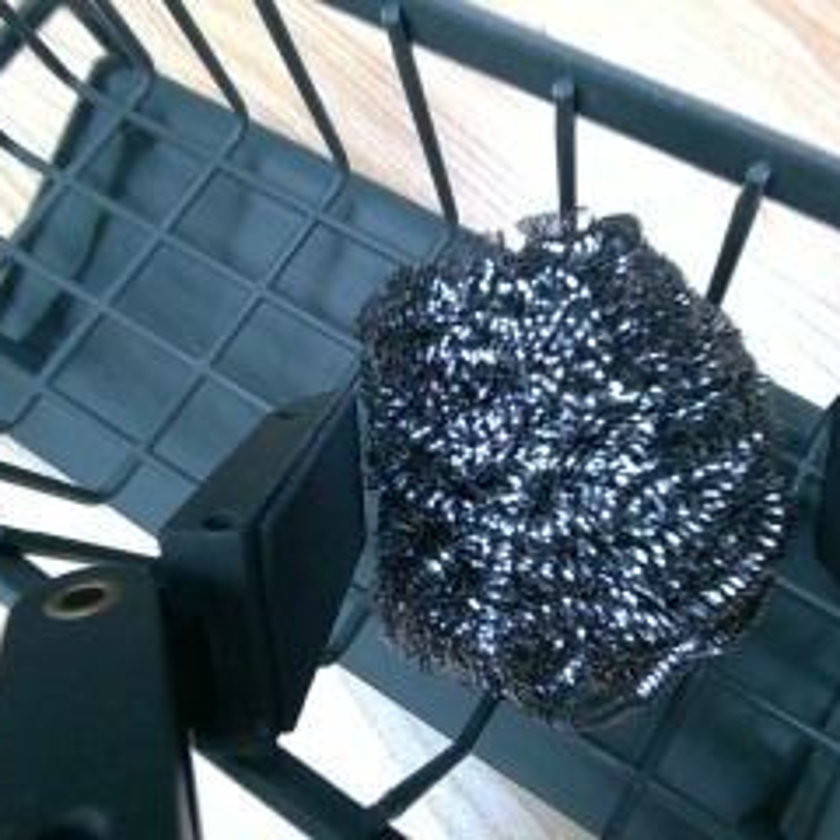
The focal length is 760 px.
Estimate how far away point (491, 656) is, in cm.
8.3
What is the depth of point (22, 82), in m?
0.230
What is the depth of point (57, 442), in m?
0.180
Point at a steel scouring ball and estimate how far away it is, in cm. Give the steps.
Pixel: (572, 467)
Edge pixels: (547, 214), (608, 721)
Size in pixels = sqrt((608 - 547)^2 + (721 - 214)^2) = 511 px
Real size: about 5.6 cm
Depth = focal length * real size / size in pixels = 760 * 5.6 / 511 = 8.3 cm
